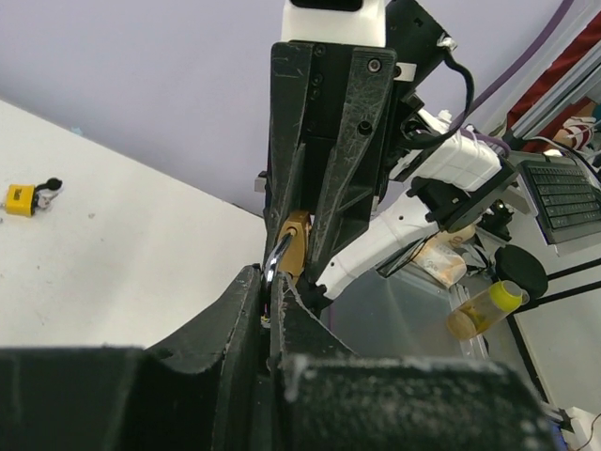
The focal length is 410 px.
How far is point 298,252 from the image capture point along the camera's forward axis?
181 millimetres

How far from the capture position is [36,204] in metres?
0.618

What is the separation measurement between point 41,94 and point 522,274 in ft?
6.045

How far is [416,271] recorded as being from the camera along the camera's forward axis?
1.057 metres

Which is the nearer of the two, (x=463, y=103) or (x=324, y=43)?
(x=324, y=43)

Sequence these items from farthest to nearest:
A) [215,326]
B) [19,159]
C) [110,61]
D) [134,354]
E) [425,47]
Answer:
[110,61], [19,159], [425,47], [215,326], [134,354]

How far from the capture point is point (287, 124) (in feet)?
0.693

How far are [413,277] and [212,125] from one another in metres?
0.611

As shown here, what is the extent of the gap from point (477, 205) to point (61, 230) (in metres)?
0.617

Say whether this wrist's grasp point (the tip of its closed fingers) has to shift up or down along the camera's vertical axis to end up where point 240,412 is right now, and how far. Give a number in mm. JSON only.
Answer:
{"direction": "down", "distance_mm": 20}

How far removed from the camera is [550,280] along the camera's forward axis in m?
1.915

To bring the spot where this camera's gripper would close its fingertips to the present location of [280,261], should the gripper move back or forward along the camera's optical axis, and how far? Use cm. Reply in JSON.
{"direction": "forward", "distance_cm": 2.1}

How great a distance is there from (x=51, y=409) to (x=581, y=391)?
2697mm

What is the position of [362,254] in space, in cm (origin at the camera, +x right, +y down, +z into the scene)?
(9.0, 4.2, 59.5)

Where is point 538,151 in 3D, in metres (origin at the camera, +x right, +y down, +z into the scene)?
(0.437, -0.135, 0.766)

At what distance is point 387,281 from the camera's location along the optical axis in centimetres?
96.8

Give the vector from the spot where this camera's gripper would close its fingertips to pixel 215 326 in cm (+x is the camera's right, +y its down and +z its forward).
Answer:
(-0.6, 0.4, -6.0)

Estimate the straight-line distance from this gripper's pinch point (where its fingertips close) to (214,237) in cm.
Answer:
65.2

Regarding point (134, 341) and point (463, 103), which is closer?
point (134, 341)

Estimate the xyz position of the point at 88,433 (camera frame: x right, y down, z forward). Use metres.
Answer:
(-0.016, 0.015, 0.029)

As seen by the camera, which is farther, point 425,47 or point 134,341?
point 134,341

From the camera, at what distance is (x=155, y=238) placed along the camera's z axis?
70.8 centimetres

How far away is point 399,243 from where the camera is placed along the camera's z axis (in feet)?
1.934

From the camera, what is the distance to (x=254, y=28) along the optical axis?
690 millimetres

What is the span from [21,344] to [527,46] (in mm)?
921

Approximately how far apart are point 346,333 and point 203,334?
0.746 metres

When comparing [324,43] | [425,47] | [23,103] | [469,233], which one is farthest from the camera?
[469,233]
